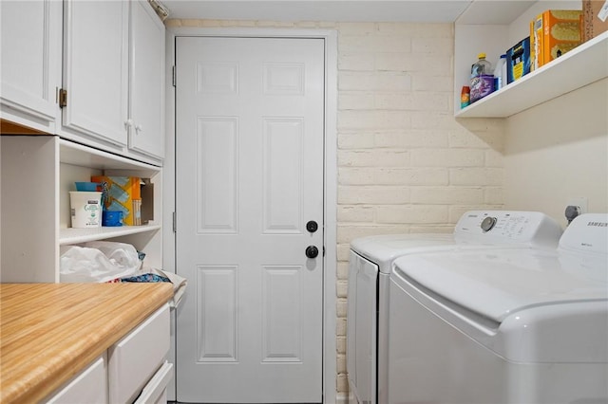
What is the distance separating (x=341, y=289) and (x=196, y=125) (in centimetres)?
122

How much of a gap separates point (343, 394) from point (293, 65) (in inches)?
73.0

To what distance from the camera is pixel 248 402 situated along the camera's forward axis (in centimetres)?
210

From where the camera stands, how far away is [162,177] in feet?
6.91

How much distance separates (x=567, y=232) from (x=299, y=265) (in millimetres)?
1262

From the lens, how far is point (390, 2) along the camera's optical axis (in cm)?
191

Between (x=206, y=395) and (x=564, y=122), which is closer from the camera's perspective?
(x=564, y=122)

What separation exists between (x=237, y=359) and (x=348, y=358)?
24.2 inches

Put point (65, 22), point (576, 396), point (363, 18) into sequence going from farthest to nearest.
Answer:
point (363, 18), point (65, 22), point (576, 396)

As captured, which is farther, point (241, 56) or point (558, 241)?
point (241, 56)

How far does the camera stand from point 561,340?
606mm

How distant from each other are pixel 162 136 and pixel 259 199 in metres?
0.62

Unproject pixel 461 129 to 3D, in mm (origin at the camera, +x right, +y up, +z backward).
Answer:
(893, 413, -2164)

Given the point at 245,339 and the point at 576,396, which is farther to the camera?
the point at 245,339

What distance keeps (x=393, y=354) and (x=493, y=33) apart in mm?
1863

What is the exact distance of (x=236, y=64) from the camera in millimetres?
2123

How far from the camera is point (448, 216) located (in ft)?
7.07

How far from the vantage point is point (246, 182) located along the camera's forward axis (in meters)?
2.12

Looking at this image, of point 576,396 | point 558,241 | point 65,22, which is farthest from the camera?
point 558,241

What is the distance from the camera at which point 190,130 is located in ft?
6.96

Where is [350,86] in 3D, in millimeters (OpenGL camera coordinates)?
(259, 649, -2141)

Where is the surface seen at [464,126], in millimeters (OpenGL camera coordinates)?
(910, 429, -2164)

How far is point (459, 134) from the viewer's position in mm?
2164
